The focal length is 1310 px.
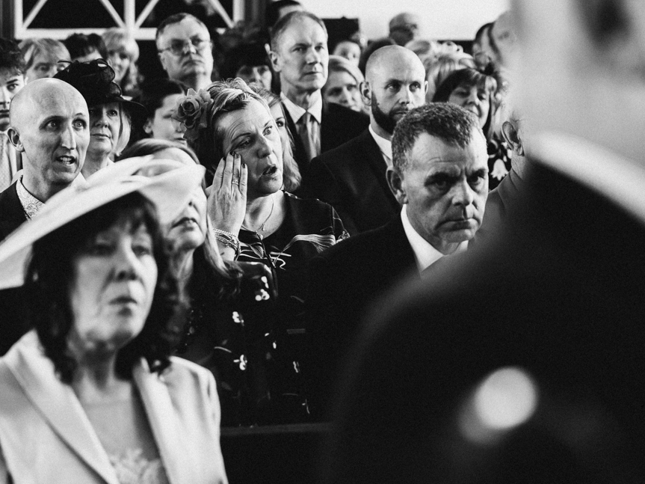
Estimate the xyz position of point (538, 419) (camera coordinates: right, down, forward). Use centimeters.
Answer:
(11, 9, 70)

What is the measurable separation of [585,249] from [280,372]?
3031mm

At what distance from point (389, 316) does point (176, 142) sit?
3.32 m

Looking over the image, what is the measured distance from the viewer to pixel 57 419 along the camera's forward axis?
2.25m

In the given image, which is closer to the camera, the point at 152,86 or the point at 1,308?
the point at 1,308

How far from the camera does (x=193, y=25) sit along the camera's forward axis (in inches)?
295

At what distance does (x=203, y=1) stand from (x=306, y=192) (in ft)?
22.1

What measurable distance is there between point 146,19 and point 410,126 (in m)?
8.41

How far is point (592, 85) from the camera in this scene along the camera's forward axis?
796 mm

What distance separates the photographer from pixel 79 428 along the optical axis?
226 cm

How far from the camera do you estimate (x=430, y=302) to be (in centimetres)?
77

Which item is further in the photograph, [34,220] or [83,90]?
[83,90]

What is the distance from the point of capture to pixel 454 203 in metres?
3.80

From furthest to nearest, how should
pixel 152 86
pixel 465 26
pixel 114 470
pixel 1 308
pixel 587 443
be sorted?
pixel 465 26 → pixel 152 86 → pixel 1 308 → pixel 114 470 → pixel 587 443

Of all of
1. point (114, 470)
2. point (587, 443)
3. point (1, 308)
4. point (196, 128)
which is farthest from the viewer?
point (196, 128)

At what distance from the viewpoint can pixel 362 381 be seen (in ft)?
2.53

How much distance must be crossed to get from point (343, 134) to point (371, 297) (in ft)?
11.8

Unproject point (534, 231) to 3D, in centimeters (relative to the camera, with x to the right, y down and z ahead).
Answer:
(13, -1, 80)

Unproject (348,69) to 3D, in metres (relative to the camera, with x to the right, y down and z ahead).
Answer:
(0.16, -1.05, 8.02)

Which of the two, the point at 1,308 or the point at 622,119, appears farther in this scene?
the point at 1,308

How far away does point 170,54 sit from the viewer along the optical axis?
7.47 m

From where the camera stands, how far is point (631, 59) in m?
0.77

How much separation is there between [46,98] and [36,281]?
2.35m
